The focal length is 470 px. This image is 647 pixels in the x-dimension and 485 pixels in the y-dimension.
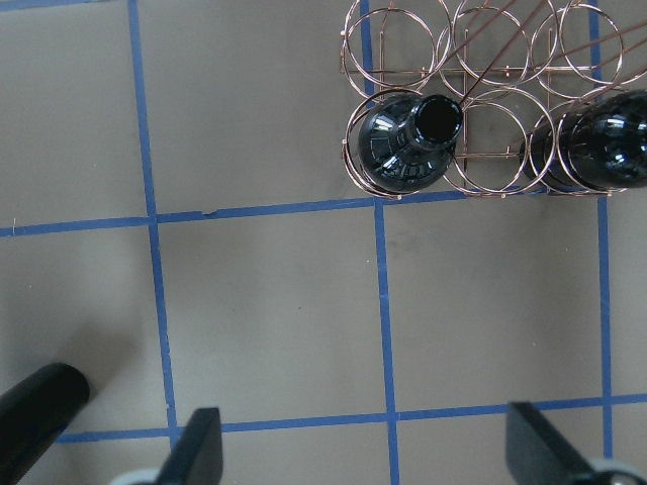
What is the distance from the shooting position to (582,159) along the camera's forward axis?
14.11 inches

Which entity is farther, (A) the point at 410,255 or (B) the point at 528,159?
(A) the point at 410,255

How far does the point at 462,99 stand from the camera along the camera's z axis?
0.440m

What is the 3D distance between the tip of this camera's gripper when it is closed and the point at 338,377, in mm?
366

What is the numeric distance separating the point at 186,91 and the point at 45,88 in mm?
151

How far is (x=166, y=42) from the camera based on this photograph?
487 mm

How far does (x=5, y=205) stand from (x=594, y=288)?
643 mm

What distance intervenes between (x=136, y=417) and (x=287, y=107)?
15.01 inches

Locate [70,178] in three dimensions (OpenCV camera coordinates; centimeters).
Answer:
(-27.9, -6.6, 50.1)

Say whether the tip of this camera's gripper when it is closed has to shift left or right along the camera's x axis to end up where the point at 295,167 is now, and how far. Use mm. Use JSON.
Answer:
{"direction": "left", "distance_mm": 47}

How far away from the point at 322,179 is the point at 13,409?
356 mm

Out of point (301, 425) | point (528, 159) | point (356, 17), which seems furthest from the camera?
point (301, 425)

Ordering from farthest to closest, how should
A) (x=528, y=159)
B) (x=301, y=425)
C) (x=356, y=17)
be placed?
(x=301, y=425) → (x=356, y=17) → (x=528, y=159)

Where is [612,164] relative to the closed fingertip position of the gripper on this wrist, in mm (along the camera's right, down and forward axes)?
(193, -114, 177)

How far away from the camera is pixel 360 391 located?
515mm

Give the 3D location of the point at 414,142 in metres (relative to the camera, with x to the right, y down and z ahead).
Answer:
(0.047, -0.053, 0.255)

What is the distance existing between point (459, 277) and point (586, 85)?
0.240 m

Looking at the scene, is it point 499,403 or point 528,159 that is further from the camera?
point 499,403

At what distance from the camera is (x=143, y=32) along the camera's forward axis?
1.597ft

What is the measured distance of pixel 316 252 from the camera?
50.3 cm

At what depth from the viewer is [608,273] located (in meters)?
0.499

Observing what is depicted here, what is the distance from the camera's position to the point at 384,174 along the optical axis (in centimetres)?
33.3

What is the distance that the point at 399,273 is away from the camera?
50.3 centimetres

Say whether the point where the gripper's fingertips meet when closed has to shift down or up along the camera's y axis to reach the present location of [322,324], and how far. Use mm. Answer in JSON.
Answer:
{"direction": "down", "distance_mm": 33}

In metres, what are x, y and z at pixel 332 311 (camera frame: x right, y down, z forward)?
(0.003, 0.079, 0.508)
